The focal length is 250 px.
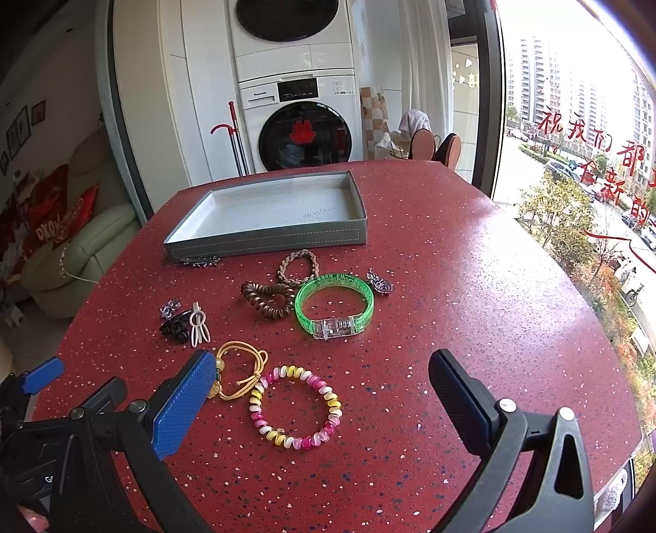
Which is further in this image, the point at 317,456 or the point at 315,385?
the point at 315,385

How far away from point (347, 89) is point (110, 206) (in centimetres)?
134.7

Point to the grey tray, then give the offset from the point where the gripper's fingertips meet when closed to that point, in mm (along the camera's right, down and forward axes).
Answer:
(266, 240), offset (-71, -87, 185)

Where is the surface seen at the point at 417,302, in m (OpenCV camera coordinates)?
(0.096, 0.023, 0.239)

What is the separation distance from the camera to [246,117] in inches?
41.63

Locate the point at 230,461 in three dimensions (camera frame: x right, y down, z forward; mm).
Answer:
(-66, 131, 140)

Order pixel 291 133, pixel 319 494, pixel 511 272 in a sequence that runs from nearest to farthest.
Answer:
pixel 319 494
pixel 511 272
pixel 291 133

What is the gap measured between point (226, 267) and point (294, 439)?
0.232 m

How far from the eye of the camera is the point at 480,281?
9.78 inches

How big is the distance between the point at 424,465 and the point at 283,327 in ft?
0.559

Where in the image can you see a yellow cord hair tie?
[241, 368]

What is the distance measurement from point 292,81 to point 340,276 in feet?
3.947

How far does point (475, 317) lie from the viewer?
0.702 feet

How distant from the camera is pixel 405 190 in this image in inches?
17.66

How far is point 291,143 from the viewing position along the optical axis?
1.177 metres

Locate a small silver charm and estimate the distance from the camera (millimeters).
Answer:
(380, 282), 258 millimeters

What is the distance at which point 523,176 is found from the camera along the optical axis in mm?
1474

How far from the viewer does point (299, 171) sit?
593 millimetres

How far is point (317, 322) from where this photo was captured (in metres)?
0.214

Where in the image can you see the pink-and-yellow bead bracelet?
(296, 403)

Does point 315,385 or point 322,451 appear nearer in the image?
point 322,451
